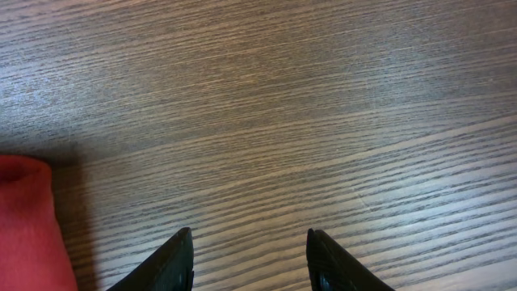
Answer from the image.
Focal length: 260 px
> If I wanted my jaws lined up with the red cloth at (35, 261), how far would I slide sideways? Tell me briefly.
Taken left-right from the claw, the red cloth at (35, 261) is located 12 cm left.
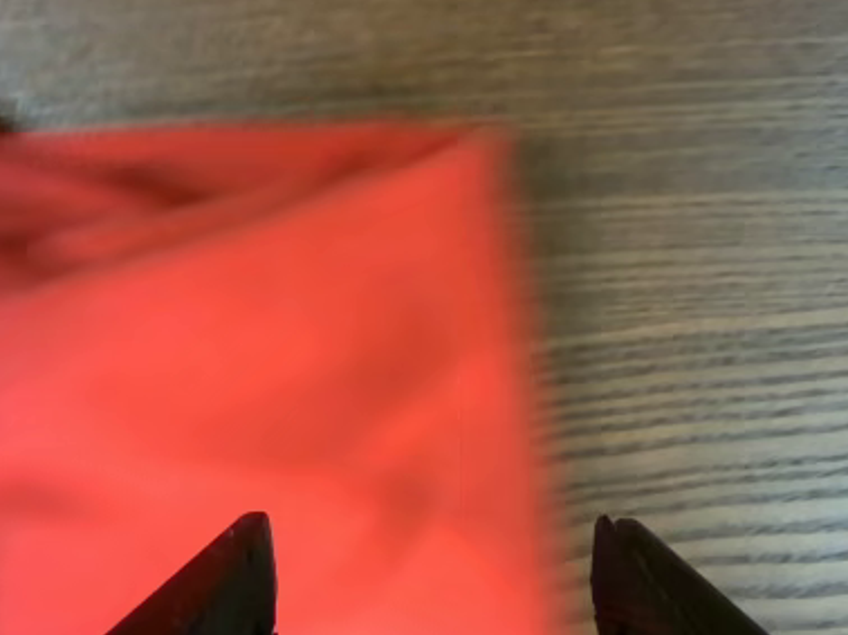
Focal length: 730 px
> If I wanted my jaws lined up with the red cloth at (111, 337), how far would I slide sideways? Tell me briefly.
Taken left-right from the claw, the red cloth at (111, 337) is located 7 cm left.
